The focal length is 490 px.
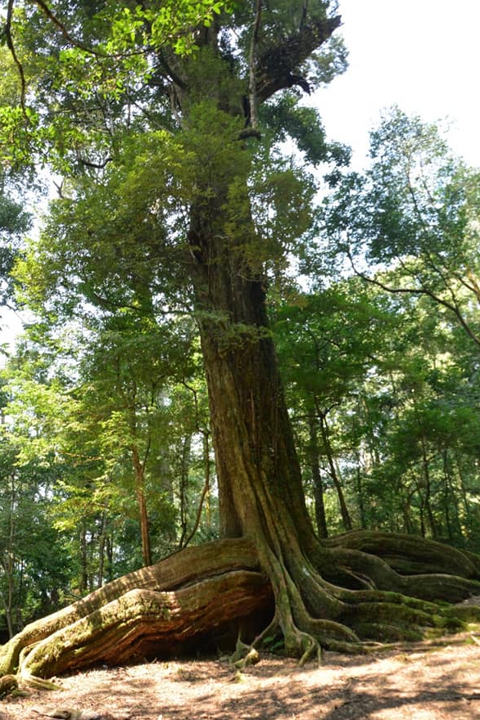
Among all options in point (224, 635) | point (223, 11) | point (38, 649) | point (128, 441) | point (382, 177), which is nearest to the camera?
point (38, 649)

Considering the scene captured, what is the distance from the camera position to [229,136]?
23.1ft

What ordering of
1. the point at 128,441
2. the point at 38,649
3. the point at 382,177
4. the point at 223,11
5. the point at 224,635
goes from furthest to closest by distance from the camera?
the point at 382,177 > the point at 223,11 > the point at 128,441 > the point at 224,635 > the point at 38,649

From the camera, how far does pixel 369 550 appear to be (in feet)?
24.8

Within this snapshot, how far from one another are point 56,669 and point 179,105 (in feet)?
32.3

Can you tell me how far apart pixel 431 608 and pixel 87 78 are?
6.70 meters

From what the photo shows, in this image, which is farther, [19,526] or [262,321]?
[19,526]

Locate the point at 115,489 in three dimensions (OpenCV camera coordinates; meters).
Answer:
(-2.05, 2.13, 7.96)

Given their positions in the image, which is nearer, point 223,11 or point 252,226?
point 252,226

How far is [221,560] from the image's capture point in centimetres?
617

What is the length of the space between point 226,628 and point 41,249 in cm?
571

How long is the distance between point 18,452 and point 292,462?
32.4 feet

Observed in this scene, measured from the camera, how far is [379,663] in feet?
14.6

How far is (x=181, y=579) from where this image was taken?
593cm

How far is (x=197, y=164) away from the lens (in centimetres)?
699

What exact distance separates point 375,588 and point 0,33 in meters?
7.21

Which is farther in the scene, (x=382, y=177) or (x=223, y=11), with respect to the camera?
(x=382, y=177)

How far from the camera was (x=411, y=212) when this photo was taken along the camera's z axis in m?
12.0

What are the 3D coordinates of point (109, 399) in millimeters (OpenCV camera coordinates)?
(-1936, 590, 7228)

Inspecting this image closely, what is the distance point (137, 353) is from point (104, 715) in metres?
4.26

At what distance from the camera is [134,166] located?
21.4ft

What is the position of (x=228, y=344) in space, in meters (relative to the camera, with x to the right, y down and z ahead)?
(-0.17, -0.23, 7.11)

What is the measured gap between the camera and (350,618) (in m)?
5.60
